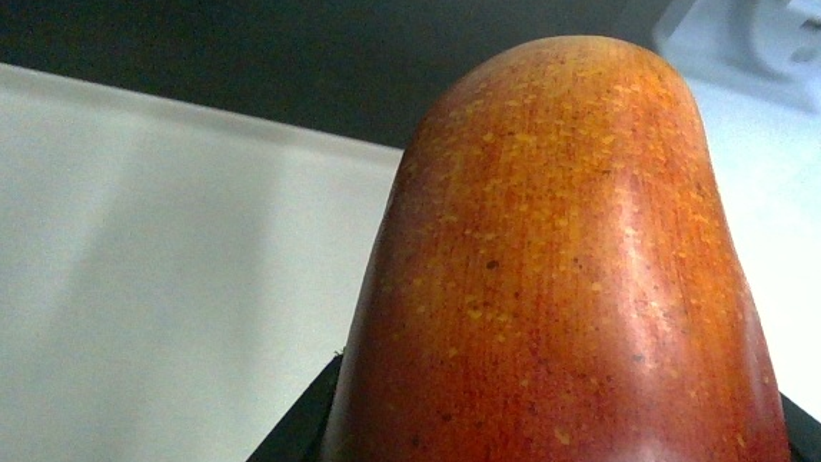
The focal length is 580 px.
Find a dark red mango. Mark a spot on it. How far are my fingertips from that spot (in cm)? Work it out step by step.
Where the fingertips would meet: at (520, 379), depth: about 10.0 cm
Dark red mango: at (558, 352), depth: about 6.0 cm
Forward = object depth - fingertip depth = 6.0 - 10.0 = -4.0 cm
Right of the fingertips: about 0.0 cm
Down from the fingertips: about -1.2 cm
Total distance = sqrt(forward^2 + right^2 + down^2) = sqrt((-4.0)^2 + 0.0^2 + (-1.2)^2) = 4.2 cm
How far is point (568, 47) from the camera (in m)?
0.08
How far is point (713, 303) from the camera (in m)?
0.07
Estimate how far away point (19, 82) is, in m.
0.29
